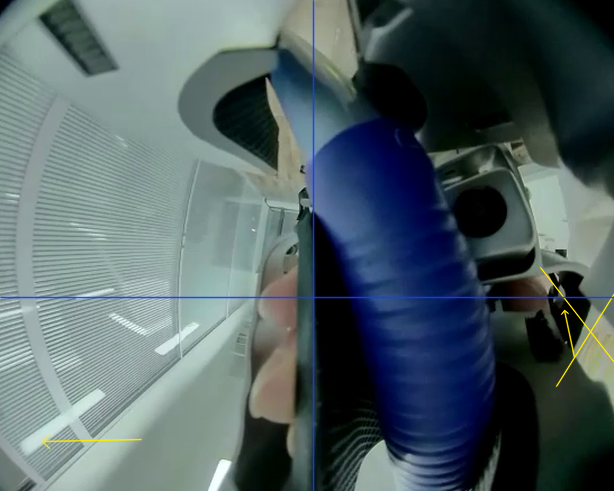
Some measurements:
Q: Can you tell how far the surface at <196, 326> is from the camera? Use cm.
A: 182
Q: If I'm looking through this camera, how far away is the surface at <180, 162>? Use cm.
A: 131
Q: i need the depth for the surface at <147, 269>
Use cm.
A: 109
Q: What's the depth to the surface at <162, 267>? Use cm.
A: 127
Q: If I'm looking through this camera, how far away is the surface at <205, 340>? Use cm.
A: 200
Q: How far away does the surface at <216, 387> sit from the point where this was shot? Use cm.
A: 221
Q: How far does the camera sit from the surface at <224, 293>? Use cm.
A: 262
